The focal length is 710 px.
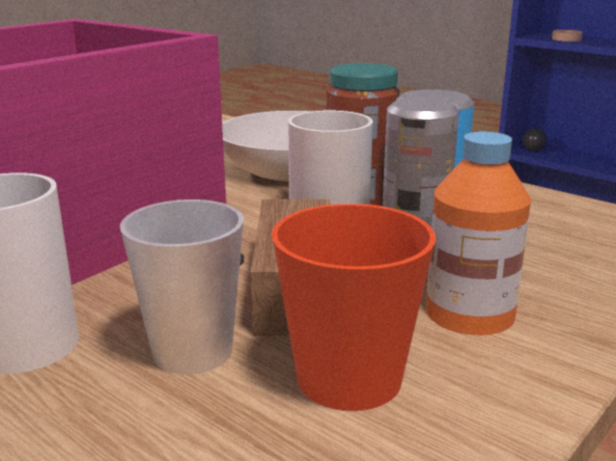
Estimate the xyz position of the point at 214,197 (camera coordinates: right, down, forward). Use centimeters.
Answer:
(-8.6, -3.1, 65.5)

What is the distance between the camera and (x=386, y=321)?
0.375 meters

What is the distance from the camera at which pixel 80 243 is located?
0.545 m

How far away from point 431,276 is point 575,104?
1.638m

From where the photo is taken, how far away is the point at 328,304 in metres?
0.368

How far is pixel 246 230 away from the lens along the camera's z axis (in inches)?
25.49

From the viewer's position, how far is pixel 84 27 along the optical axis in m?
0.694

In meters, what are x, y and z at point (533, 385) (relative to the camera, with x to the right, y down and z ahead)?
(0.137, 0.094, 0.427)

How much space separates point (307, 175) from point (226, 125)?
0.810 feet

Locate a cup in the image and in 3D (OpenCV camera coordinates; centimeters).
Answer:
(186,280), at (-6.9, 2.8, 40.3)

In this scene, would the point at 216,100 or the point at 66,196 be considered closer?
the point at 66,196

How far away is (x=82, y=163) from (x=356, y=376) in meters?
0.273

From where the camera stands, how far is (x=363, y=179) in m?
0.605

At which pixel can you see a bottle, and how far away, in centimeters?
(478, 240), 45.3 centimeters

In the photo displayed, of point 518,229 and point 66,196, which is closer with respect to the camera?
point 518,229

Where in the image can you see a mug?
(330,156)

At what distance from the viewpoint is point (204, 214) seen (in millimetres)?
457

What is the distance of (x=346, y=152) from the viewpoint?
0.584 metres

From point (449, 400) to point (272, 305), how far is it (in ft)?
0.428

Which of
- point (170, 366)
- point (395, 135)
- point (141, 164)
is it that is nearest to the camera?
point (170, 366)
